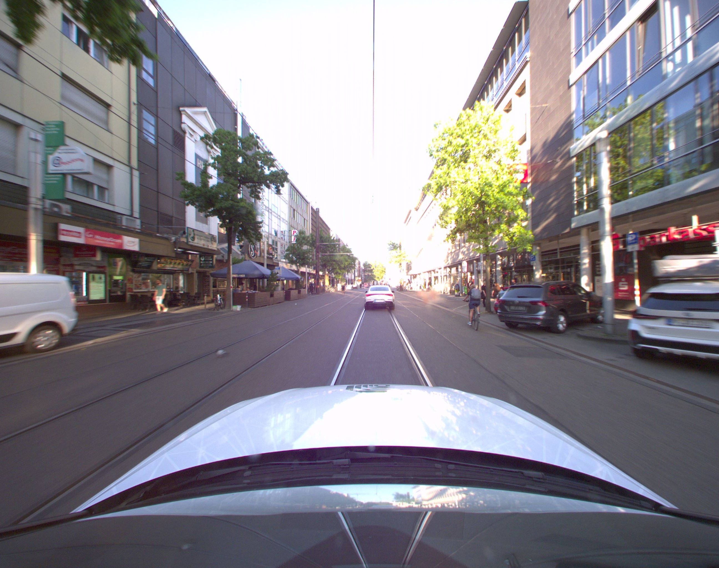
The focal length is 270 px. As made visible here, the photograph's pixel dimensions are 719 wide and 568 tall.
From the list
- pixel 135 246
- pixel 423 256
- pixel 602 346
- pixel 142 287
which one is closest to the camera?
pixel 602 346

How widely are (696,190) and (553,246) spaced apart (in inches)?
435

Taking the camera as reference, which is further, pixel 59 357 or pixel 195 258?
pixel 195 258

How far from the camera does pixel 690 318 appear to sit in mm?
4728

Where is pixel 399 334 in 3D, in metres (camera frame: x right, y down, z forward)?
(1.05, 1.55, 8.11)

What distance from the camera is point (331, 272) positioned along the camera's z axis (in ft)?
206

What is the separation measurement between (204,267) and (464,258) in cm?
2441

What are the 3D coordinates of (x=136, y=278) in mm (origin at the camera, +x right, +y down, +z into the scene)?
(-12626, -239, 14887)

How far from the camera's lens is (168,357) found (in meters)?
5.83

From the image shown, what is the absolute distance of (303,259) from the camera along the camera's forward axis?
32.5 meters

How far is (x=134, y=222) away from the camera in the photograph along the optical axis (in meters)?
13.9

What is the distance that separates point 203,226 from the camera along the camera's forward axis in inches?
816

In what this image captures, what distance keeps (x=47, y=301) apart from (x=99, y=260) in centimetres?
578

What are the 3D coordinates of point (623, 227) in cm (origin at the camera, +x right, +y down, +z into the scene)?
(1184, -249, 1232)

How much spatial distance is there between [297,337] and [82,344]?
18.6 ft

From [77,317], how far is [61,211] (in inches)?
273

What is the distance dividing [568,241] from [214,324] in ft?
64.6

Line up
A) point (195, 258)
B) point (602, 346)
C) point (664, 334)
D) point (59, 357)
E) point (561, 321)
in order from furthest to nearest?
point (195, 258)
point (561, 321)
point (602, 346)
point (59, 357)
point (664, 334)

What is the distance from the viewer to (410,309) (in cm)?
1625

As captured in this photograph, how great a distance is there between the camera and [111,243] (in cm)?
1082

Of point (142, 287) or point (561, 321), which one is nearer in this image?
point (561, 321)

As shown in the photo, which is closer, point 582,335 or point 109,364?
point 109,364

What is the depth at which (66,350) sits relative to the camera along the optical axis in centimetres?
665
